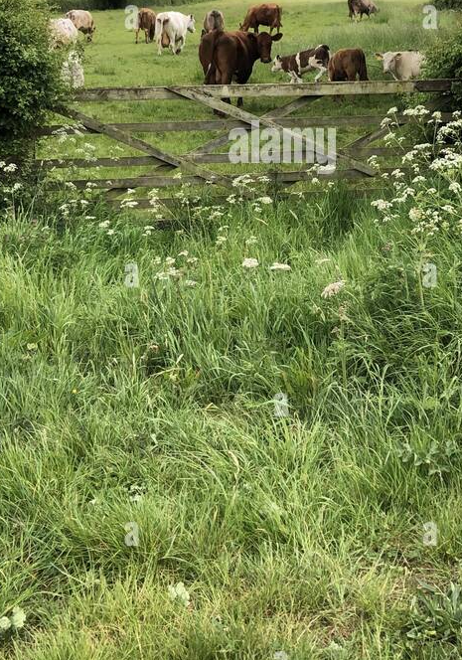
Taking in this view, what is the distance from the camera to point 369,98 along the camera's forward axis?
14538mm

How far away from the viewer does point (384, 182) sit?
8480 millimetres

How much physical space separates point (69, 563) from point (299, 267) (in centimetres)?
312

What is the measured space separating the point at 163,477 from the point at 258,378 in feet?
3.31

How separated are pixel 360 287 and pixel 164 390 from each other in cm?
159

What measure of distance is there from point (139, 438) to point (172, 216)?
157 inches

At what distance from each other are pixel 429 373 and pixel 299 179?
13.0 ft

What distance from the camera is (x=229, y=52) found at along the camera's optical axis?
14.9m

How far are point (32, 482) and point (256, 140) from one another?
203 inches

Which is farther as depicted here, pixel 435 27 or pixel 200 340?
pixel 435 27

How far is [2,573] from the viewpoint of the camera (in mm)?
3720

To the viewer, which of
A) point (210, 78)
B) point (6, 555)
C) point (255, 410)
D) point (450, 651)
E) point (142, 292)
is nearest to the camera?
point (450, 651)

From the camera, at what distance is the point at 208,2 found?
4271 cm

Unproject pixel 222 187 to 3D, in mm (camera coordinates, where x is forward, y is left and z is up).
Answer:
(8273, 96, 1547)

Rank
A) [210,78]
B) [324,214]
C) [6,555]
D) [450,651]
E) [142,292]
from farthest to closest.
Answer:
[210,78]
[324,214]
[142,292]
[6,555]
[450,651]

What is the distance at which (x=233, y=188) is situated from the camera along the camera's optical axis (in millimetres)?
8358

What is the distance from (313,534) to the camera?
3814mm

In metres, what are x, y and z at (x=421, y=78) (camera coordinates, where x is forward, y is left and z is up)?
(10.12, -2.62, 3.45)

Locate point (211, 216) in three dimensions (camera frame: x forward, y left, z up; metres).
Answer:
(7.40, 0.19, 1.10)

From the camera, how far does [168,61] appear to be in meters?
19.4

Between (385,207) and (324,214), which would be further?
(324,214)

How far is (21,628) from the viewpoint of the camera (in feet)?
11.5
